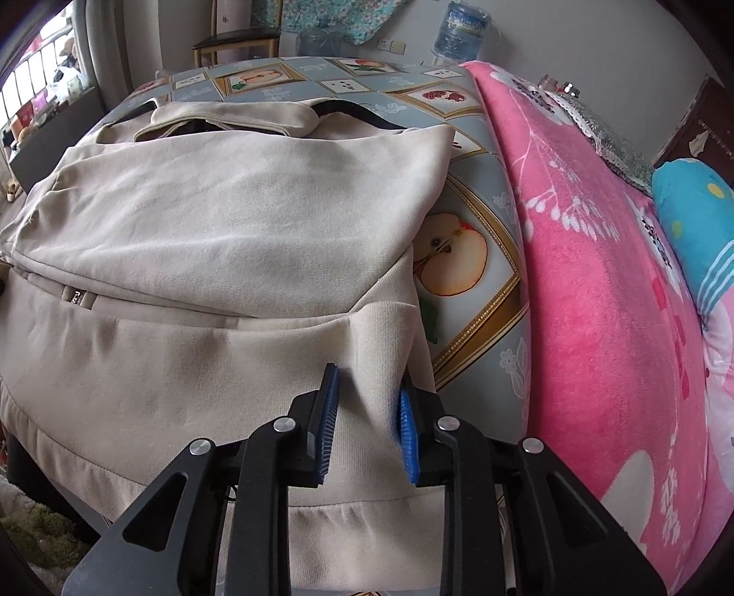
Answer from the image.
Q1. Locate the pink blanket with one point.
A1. <597, 275>

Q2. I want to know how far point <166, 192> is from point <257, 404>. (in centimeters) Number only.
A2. 17.3

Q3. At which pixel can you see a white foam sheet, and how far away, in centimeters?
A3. No white foam sheet in view

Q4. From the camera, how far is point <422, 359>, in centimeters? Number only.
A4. 12.7

